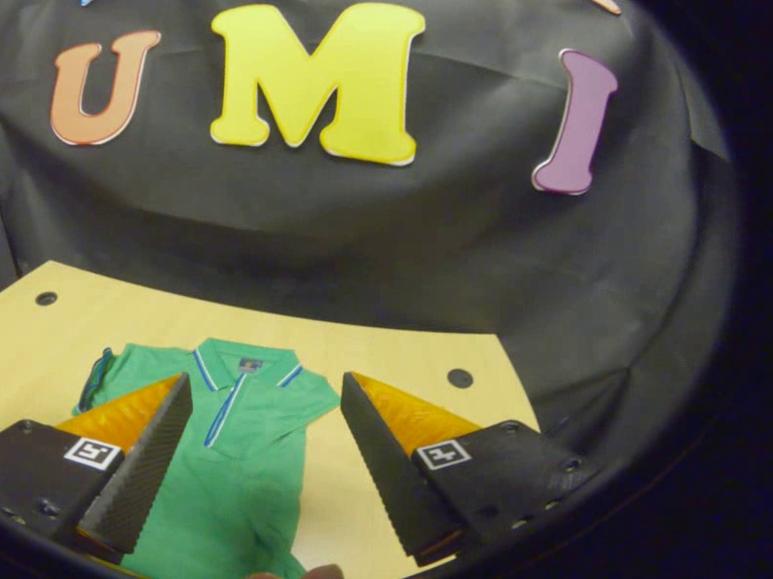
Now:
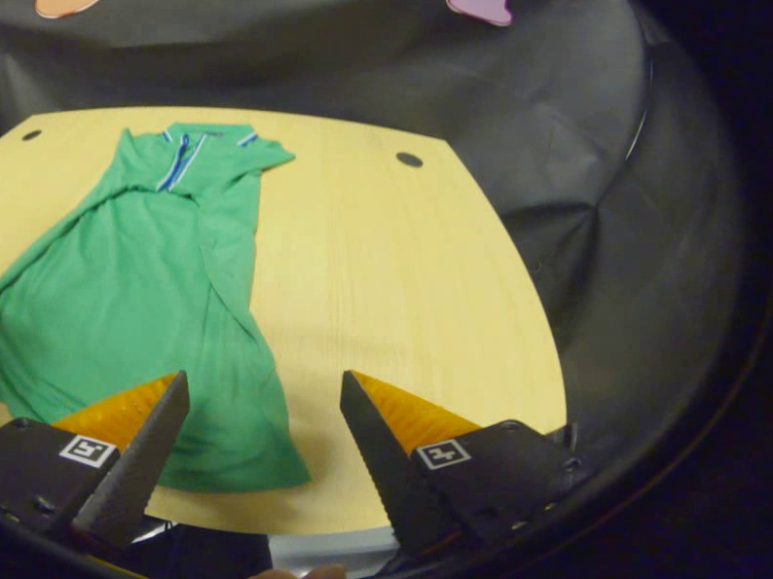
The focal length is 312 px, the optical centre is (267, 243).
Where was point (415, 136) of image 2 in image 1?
[466, 340]
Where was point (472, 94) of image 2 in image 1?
[533, 283]
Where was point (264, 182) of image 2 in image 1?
[309, 434]
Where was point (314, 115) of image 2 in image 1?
[363, 315]
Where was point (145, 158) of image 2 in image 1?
hidden
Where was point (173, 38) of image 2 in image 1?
[208, 212]
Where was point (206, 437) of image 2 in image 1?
out of view
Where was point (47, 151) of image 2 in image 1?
[64, 331]
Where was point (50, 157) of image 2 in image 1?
[65, 349]
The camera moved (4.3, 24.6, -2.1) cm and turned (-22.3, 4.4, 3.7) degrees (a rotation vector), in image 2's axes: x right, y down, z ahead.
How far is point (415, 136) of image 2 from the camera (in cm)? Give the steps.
In image 1: (466, 340)
Lens distortion: too large to triangulate
Depth by eye ≈ 62.9 cm
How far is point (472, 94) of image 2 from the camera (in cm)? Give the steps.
In image 1: (533, 283)
Lens distortion: too large to triangulate
Depth by eye ≈ 50.5 cm
